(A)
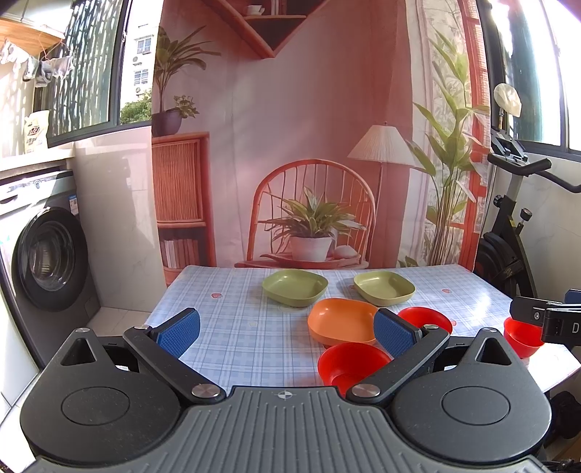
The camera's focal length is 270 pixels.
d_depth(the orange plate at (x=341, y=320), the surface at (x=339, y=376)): 6 inches
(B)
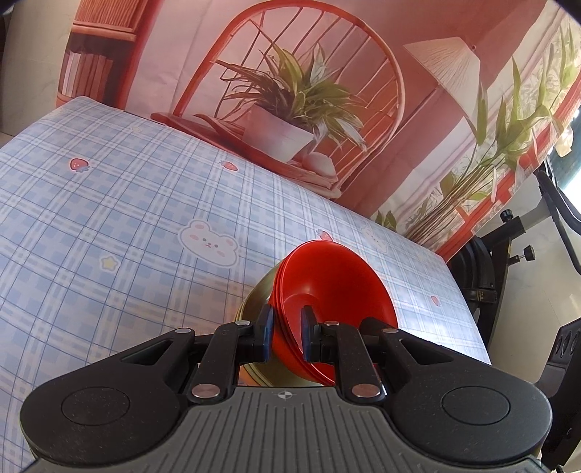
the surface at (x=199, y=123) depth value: 19 inches
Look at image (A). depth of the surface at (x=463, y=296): 25 inches
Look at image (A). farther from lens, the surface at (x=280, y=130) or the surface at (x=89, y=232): the surface at (x=89, y=232)
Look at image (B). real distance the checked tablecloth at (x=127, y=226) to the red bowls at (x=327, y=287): 8 inches
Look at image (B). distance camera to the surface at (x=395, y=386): 3 inches
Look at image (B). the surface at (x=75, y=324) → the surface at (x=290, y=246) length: 10 inches
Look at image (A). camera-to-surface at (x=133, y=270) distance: 52 inches
